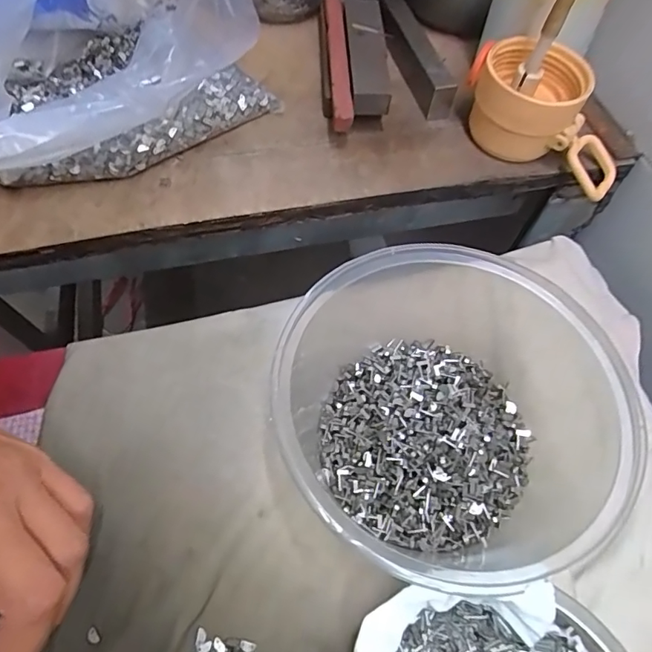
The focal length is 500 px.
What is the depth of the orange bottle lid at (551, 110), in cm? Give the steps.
Edges: (487, 41), (599, 201)
Physical span ≈ 12.3 cm
Apparent span = √((599 − 487)² + (201 − 41)²) = 195 px
Depth = focal length × physical span / apparent span = 500 × 12.3 / 195 = 31.5 cm
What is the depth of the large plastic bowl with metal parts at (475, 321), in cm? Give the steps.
Edges: (272, 417), (645, 417)
Physical span ≈ 16.3 cm
Apparent span = 645 − 272 = 373 px
Depth = focal length × physical span / apparent span = 500 × 16.3 / 373 = 21.8 cm
